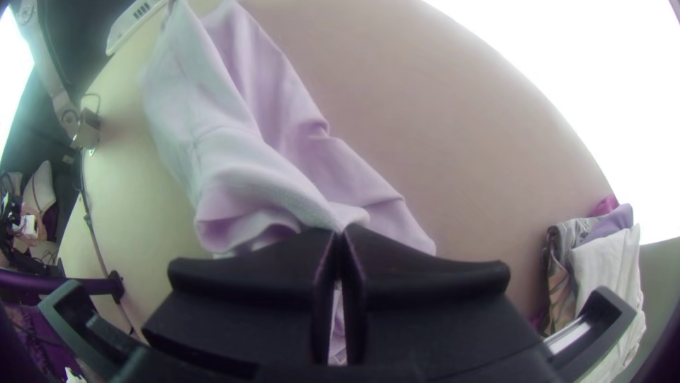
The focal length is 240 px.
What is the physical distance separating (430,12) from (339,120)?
0.868 ft

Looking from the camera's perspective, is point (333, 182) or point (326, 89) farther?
point (326, 89)

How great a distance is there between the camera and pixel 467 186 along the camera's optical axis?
0.252 m

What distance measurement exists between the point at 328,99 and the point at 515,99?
27.2 cm

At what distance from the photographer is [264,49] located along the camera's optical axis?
324mm

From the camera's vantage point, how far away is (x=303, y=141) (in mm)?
243

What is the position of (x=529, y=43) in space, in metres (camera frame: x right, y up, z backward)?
(0.363, 0.229, -0.319)

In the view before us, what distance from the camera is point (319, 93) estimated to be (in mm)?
302

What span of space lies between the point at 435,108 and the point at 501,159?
0.353ft

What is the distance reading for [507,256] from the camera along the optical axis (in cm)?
22.2

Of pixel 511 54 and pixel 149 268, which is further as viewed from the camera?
pixel 511 54

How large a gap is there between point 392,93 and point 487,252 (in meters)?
0.225

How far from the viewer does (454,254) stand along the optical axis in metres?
0.232

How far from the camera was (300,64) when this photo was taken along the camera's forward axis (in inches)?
12.57

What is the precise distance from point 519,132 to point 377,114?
20.2 centimetres

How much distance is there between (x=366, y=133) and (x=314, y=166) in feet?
0.266

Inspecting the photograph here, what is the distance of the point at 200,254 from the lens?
0.822 ft

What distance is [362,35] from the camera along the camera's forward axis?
328 millimetres

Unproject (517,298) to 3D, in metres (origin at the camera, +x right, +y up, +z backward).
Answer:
(0.216, -0.165, -0.203)

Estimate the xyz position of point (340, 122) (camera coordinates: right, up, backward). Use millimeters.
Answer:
(0, 48, -287)
